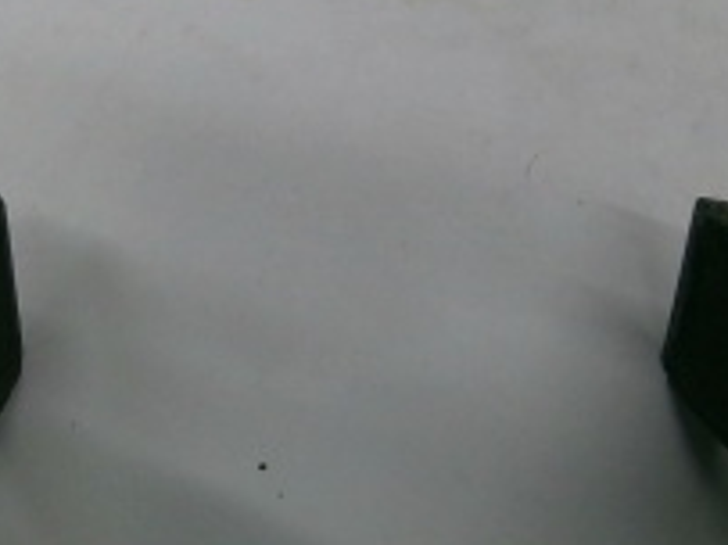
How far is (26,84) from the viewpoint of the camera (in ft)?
0.485

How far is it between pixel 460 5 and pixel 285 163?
5.1 cm

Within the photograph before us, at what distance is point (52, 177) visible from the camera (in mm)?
142

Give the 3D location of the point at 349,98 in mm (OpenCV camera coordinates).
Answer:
(-3, -34, 151)

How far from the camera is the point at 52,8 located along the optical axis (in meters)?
0.153

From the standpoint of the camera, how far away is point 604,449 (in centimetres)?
13.5

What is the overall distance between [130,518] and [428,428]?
51mm

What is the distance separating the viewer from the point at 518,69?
156mm

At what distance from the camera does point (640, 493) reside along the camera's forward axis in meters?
0.134

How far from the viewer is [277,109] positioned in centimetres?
15.0

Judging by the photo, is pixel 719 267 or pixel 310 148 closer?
pixel 719 267

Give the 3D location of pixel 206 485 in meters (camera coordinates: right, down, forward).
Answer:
(-0.026, 0.035, 0.128)

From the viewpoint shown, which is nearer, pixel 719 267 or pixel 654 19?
pixel 719 267

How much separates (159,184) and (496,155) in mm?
64

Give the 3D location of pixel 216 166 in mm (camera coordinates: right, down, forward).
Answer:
(-28, -20, 145)

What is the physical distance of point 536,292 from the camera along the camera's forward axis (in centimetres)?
14.3

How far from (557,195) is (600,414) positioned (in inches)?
1.56

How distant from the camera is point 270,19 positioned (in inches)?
6.10

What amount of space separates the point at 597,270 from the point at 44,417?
99mm

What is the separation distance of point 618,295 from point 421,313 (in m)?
0.035
